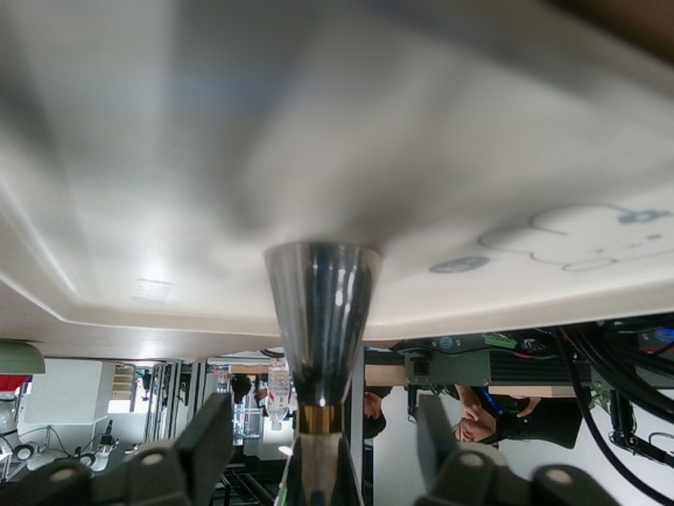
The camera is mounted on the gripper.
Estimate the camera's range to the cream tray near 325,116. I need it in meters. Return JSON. {"answer_m": 0.072}
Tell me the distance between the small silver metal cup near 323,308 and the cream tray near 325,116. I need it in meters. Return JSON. {"answer_m": 0.076}
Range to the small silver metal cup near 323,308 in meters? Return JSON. {"answer_m": 0.138}
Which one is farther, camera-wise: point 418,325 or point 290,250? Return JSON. {"answer": "point 418,325"}
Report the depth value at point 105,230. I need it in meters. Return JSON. {"answer_m": 0.132}
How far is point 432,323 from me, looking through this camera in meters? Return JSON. {"answer_m": 0.301}
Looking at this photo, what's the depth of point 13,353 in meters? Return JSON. {"answer_m": 0.787}
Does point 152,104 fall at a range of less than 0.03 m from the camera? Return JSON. {"answer": false}
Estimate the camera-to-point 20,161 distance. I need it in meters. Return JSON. {"answer_m": 0.090}
